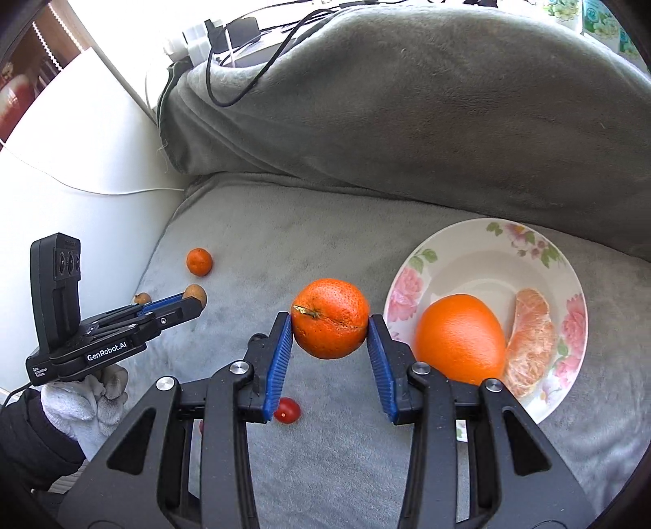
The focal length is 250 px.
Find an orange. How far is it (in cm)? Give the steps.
Location: (330, 311)
Opposite edges: (330, 278), (330, 359)
Apparent span = 359 - 278 = 81 px
Actual span ≈ 3.9 cm
Depth = focal length · actual span / apparent span = 250 · 3.9 / 81 = 12.0 cm
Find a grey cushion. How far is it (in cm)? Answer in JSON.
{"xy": [333, 469], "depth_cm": 15.7}
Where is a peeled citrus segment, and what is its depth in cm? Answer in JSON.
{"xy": [532, 344], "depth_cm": 12.7}
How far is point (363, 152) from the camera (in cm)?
21.8
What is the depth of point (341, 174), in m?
0.274
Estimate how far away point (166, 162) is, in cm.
38.3
